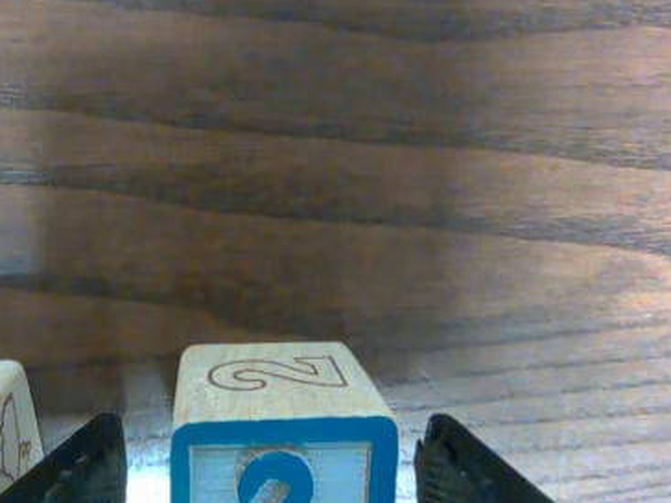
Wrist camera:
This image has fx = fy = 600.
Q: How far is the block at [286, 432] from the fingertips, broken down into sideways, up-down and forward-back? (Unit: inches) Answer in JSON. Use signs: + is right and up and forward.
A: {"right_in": 0.1, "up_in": 0.6, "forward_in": -0.5}
